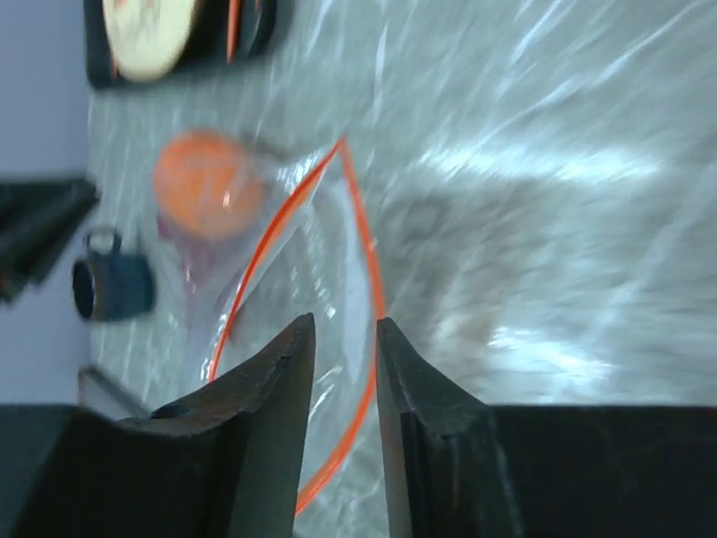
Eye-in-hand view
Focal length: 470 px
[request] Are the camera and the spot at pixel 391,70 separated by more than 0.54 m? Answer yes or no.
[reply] no
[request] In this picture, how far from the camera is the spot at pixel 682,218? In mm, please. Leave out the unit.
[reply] 195
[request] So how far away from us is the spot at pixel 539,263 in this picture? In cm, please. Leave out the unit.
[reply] 23.7
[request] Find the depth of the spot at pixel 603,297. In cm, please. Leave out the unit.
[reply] 21.9
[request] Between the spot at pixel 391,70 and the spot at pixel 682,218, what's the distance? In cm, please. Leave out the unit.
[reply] 18.1
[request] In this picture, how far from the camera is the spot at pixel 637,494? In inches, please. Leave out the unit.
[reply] 1.2
